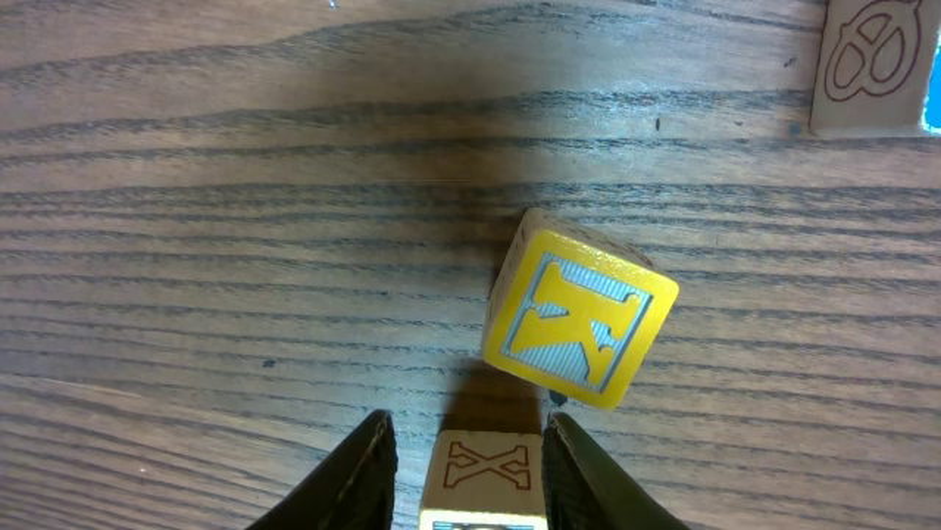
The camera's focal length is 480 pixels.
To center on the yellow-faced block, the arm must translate right.
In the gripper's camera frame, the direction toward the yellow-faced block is up.
